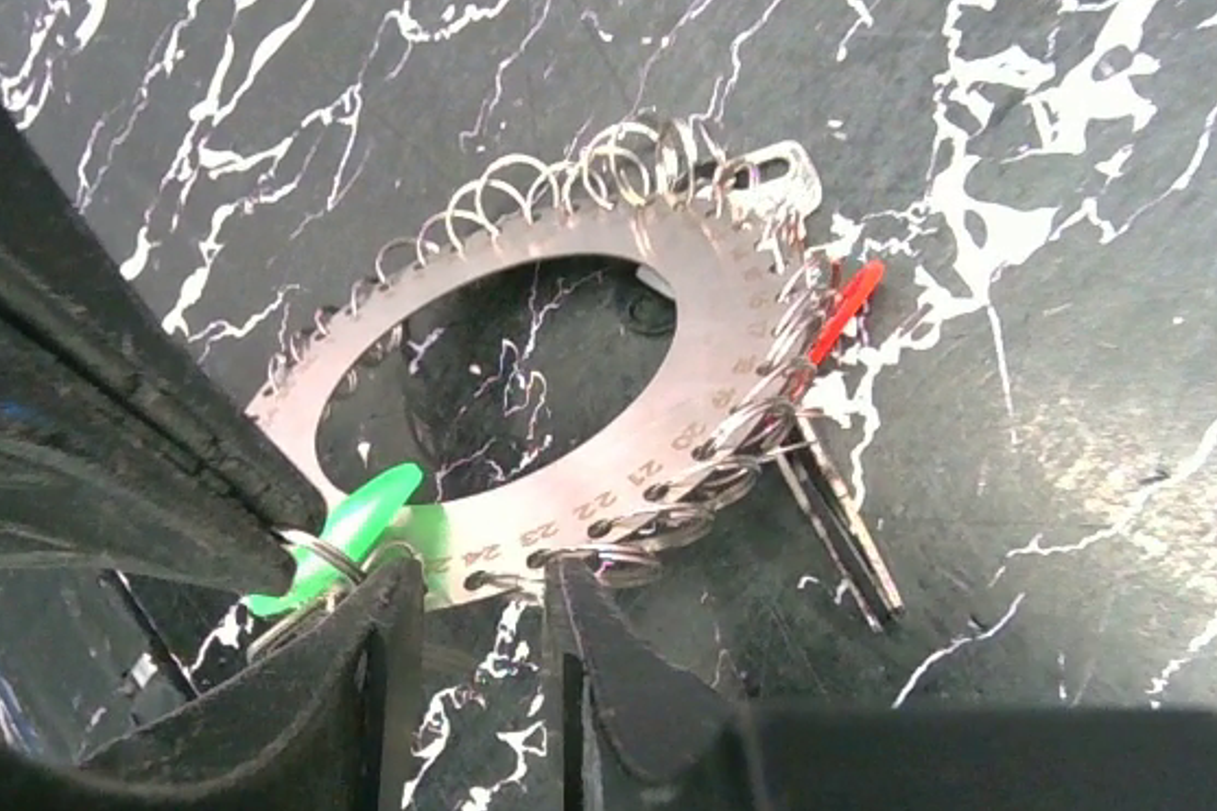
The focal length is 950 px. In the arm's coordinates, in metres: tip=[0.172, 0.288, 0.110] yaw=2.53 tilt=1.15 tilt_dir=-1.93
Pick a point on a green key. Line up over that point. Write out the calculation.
Green key: at (365, 510)
Spot straight below the gripper: (515, 584)
Offset right in the image ≈ -0.030 m
Offset up in the image ≈ 0.015 m
Image right, in the arm's axes = (cos(yaw), sin(yaw)) = (cos(2.53), sin(2.53)) = (-0.819, 0.574)
Image up, in the arm's axes = (-sin(yaw), cos(yaw)) = (-0.574, -0.819)
Move = offset right · image right + offset up · image up = -0.030 · (-0.819, 0.574) + 0.015 · (-0.574, -0.819) = (0.016, -0.030) m
Goal = tip + move = (0.172, 0.288) + (0.016, -0.030) = (0.188, 0.258) m
Length of the move = √(0.016² + (-0.030)²) = 0.034 m
Lined up already (within 0.02 m)? 0.034 ≥ 0.02, so no
